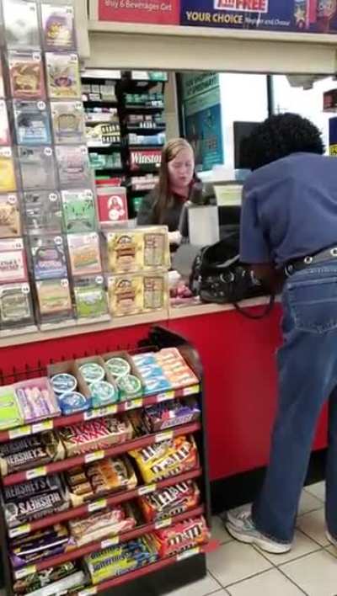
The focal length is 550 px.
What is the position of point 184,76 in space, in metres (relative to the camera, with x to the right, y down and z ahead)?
(0.20, -2.75, 6.80)

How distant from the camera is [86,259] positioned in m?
1.96

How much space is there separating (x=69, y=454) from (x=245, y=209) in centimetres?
100

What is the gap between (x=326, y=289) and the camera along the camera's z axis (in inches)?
70.2

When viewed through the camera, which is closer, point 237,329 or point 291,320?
point 291,320

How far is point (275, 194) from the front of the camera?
1.83 m

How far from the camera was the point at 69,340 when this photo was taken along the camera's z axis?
2.03 meters

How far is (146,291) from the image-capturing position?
2.10 meters

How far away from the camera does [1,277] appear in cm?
185

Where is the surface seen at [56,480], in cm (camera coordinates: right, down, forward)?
(-35, 58, 173)

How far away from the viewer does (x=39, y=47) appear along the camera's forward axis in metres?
1.86

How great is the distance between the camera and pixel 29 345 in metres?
1.97

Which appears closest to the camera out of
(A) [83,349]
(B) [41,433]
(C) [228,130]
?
(B) [41,433]

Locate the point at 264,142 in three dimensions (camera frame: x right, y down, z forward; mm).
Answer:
(342, -556, 1963)

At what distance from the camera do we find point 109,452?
1.72m

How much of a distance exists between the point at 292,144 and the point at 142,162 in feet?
13.2

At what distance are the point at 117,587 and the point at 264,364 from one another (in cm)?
105

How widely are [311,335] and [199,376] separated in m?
0.40

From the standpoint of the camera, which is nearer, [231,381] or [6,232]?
[6,232]

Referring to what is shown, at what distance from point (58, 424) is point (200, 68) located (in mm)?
1571

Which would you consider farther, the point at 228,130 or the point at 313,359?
the point at 228,130

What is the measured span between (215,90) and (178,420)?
5.23 m

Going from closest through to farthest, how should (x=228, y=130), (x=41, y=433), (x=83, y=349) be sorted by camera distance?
1. (x=41, y=433)
2. (x=83, y=349)
3. (x=228, y=130)
